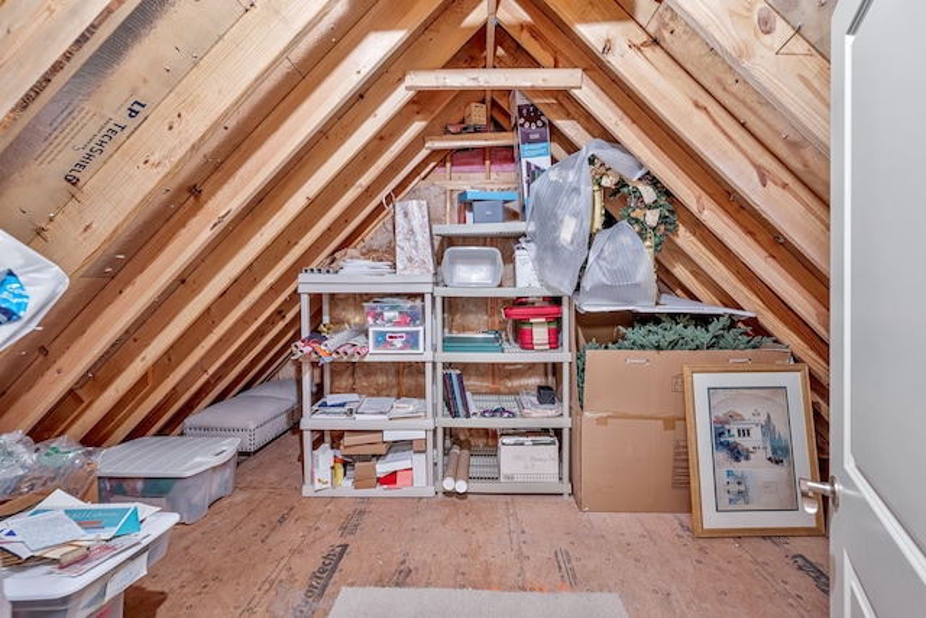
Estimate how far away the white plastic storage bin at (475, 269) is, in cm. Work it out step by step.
Edges: (440, 266), (503, 266)
Actual span ≈ 37.8 cm
Apparent span = 503 - 440 = 63 px
Focal length ≈ 470 px
Depth = focal length * actual span / apparent span = 470 * 37.8 / 63 = 282.0 cm
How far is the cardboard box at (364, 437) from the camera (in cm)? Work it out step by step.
Edges: (341, 438), (382, 438)
Actual span ≈ 23.4 cm
Apparent span = 382 - 341 = 41 px
Depth = focal length * actual span / apparent span = 470 * 23.4 / 41 = 268.2 cm
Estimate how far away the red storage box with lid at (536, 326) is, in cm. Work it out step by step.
Edges: (503, 315), (562, 315)
Actual span ≈ 33.6 cm
Apparent span = 562 - 503 = 59 px
Depth = focal length * actual span / apparent span = 470 * 33.6 / 59 = 267.7 cm
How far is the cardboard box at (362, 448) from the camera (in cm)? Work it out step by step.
Edges: (339, 450), (389, 447)
Actual span ≈ 28.5 cm
Apparent span = sqrt((389 - 339)^2 + (450 - 447)^2) = 50 px
Depth = focal length * actual span / apparent span = 470 * 28.5 / 50 = 267.9 cm
